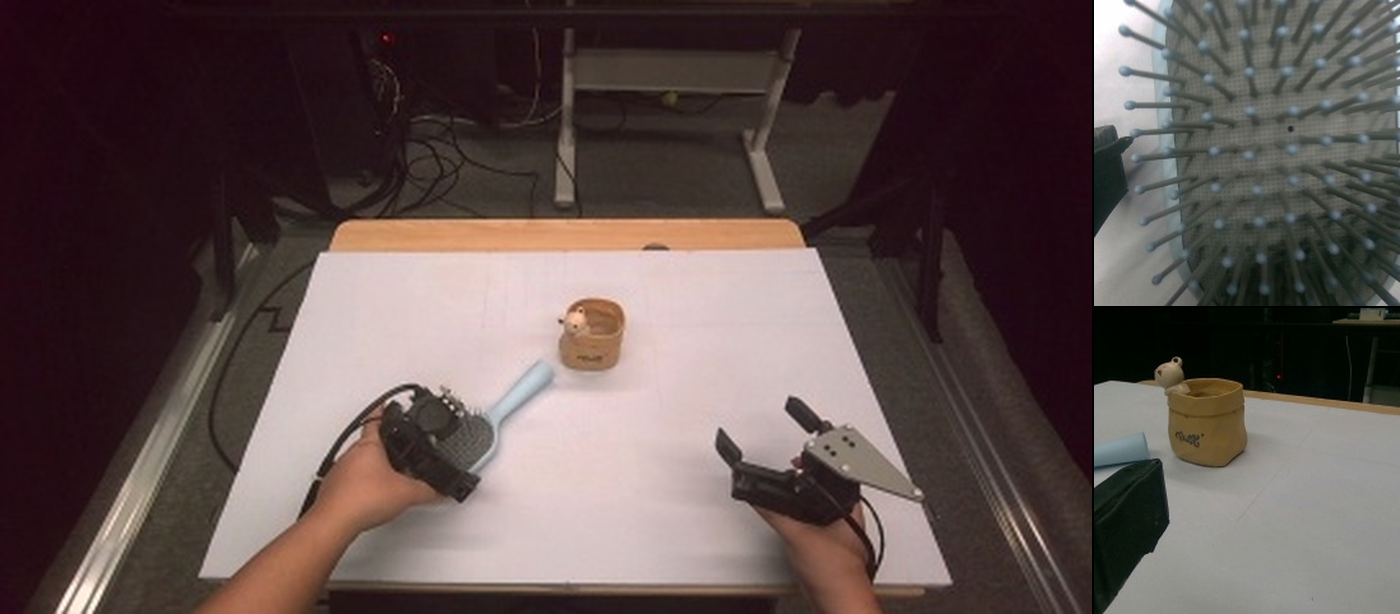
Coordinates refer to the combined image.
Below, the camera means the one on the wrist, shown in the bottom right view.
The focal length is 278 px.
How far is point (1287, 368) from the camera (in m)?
1.844
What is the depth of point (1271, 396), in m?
0.547
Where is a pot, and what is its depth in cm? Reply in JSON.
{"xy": [1205, 422], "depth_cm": 26.5}
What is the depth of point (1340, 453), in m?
0.310
